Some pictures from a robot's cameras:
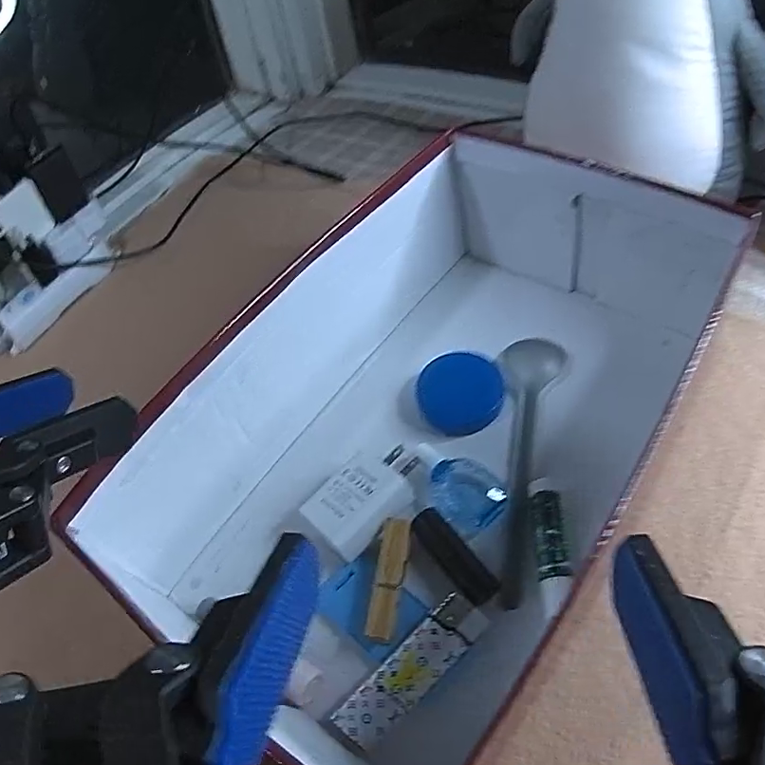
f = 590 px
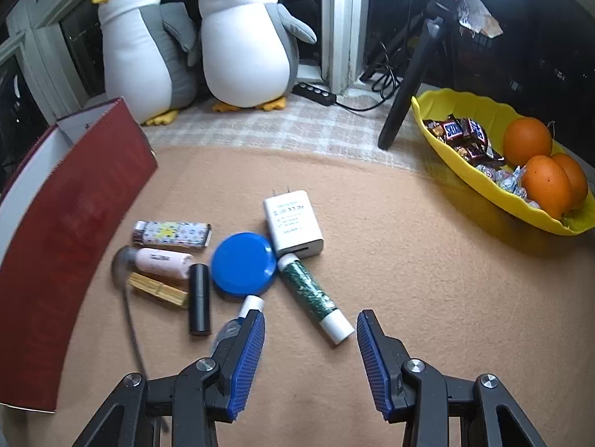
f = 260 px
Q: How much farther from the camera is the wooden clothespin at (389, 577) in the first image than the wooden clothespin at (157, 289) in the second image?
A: 87 millimetres.
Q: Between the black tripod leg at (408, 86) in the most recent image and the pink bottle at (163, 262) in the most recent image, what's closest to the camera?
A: The pink bottle.
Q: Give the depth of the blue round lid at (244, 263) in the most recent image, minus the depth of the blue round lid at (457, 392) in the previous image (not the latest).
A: -143 millimetres.
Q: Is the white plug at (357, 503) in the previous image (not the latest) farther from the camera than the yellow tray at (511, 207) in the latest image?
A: Yes.
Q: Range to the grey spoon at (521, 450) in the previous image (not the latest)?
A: Approx. 306 millimetres.
